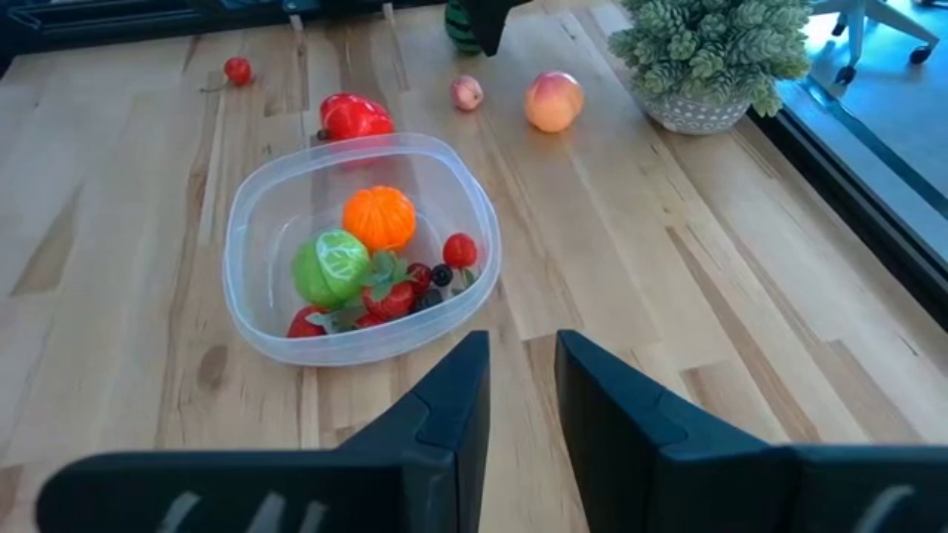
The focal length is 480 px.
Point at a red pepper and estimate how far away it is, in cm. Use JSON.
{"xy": [357, 117], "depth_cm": 39.0}
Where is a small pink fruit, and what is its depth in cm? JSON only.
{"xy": [554, 91], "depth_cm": 42.0}
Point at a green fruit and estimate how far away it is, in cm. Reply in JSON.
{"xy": [331, 261], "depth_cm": 29.4}
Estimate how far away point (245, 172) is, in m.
0.42
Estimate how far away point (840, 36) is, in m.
2.63
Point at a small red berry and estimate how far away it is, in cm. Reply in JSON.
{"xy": [459, 245], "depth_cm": 33.3}
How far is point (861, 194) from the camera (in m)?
0.37
